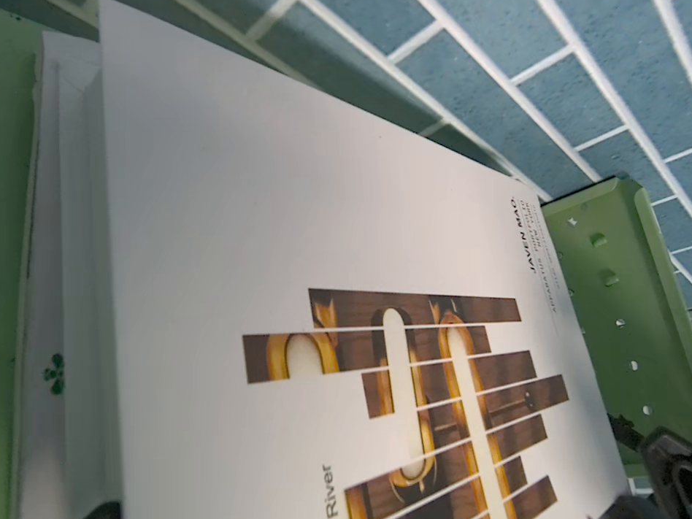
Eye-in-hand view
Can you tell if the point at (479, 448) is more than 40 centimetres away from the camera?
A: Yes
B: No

B

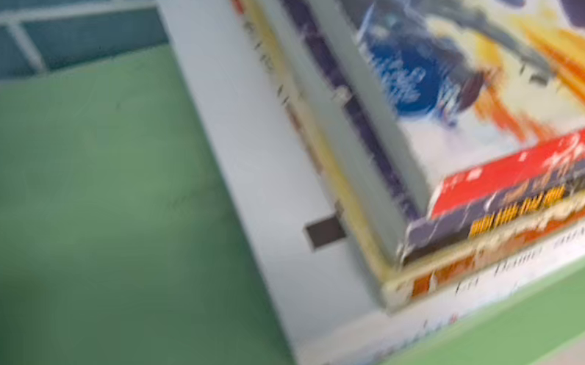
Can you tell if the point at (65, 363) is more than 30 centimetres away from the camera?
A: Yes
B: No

B

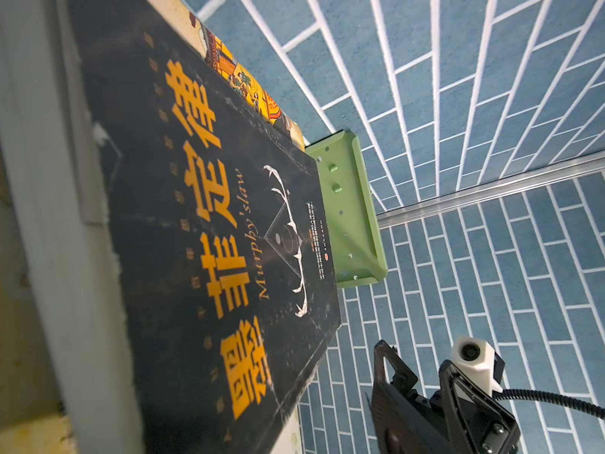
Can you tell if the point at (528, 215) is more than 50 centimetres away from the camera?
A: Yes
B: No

A

